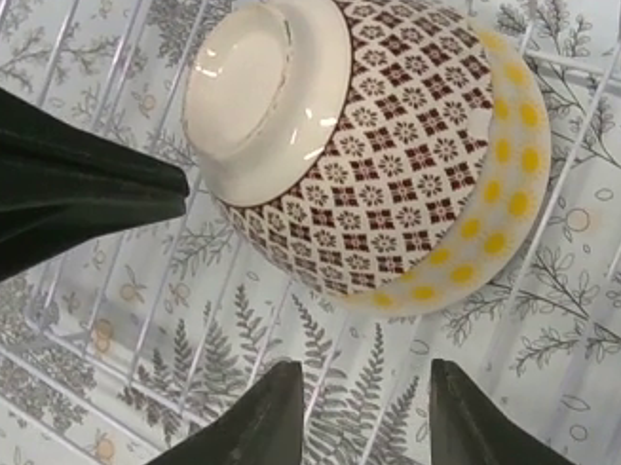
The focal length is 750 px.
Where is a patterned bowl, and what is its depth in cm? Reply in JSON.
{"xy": [367, 131], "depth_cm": 22.4}
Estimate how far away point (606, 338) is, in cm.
28.1
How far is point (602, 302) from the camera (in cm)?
28.3
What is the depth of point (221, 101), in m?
0.242
